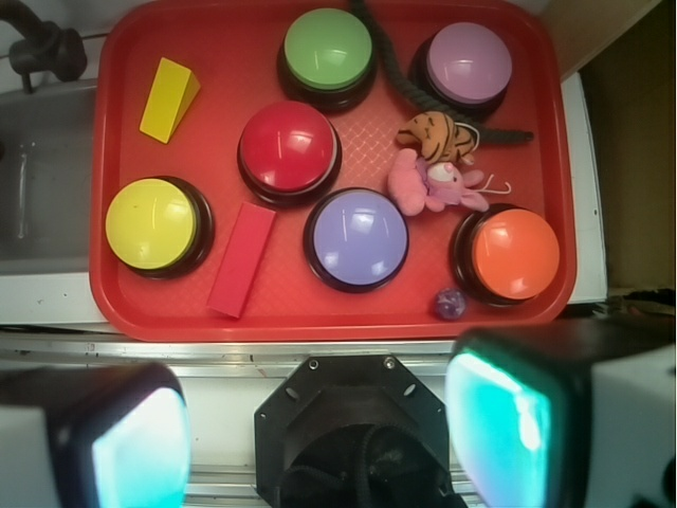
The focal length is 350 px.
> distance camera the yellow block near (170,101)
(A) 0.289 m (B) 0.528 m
(A)
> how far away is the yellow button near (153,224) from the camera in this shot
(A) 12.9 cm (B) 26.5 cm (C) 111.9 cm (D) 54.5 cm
(B)
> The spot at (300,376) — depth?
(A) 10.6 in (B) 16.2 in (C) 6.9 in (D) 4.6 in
(A)
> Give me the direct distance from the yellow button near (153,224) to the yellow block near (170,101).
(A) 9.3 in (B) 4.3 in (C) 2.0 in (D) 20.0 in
(B)
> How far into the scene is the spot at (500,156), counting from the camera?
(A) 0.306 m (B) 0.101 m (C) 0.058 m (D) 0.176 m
(A)
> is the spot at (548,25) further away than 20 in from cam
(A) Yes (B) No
(B)
